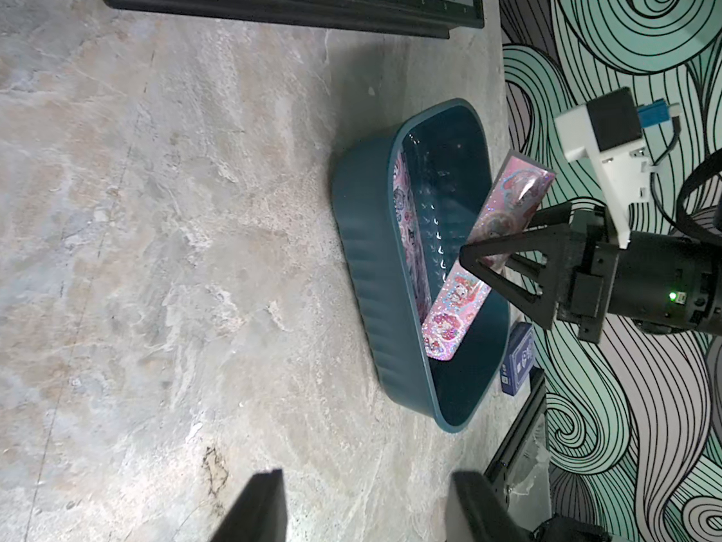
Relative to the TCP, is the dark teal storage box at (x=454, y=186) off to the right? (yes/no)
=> Yes.
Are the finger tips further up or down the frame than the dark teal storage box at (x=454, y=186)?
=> Down.
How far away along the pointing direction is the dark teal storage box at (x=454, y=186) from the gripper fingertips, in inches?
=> ~13.3 inches.
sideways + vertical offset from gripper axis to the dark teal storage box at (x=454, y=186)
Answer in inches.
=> Right 3.4 inches, down 2.2 inches.
